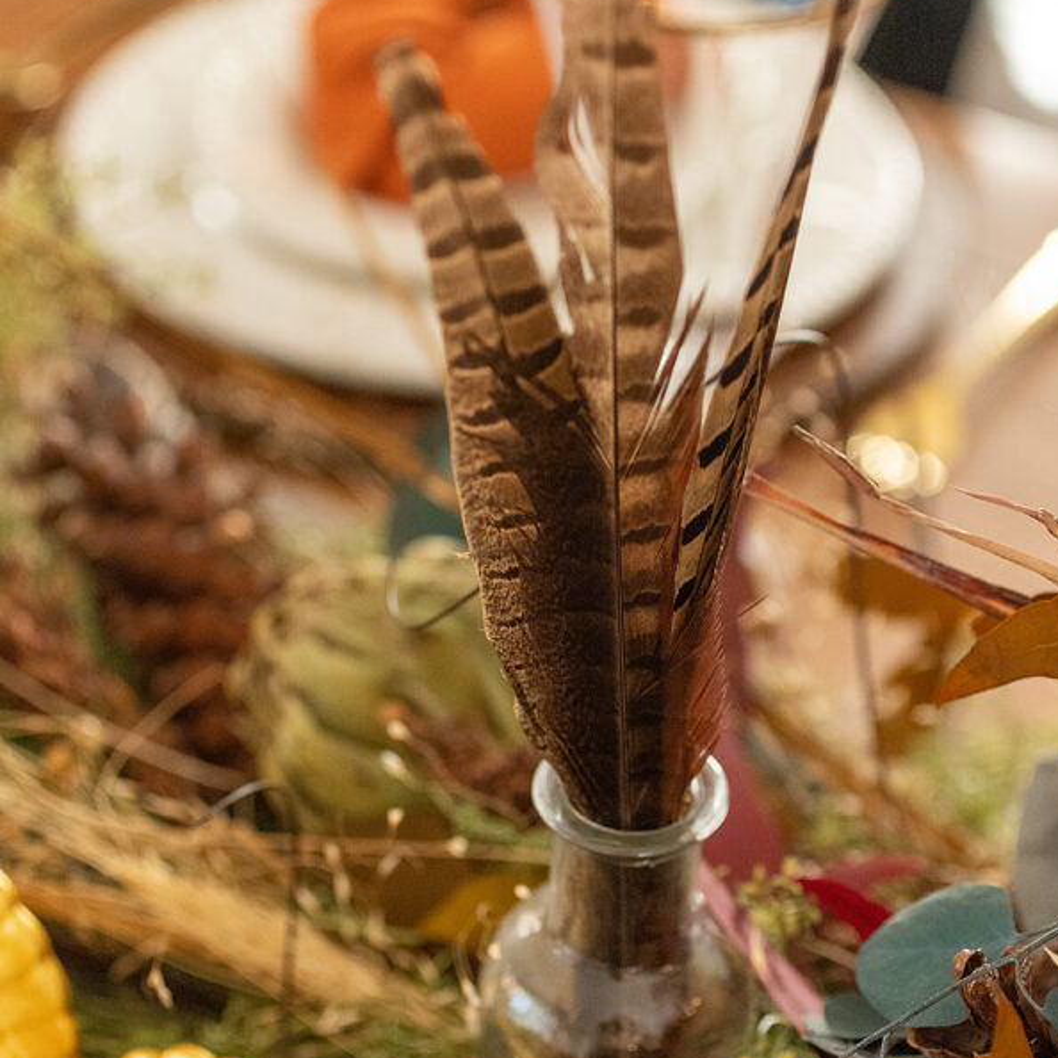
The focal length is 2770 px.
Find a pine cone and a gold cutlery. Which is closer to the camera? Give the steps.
Pine cone: pixel (157, 537), depth ~ 64.3 cm
Gold cutlery: pixel (1000, 330), depth ~ 77.0 cm
Comparison: 64.3 < 77.0
Closer: pine cone
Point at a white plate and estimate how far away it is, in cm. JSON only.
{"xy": [309, 241], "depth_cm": 78.2}
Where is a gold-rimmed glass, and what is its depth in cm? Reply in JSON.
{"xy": [724, 15], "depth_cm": 84.3}
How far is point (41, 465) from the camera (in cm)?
65.9
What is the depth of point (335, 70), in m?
0.82
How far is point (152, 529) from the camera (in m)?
0.65
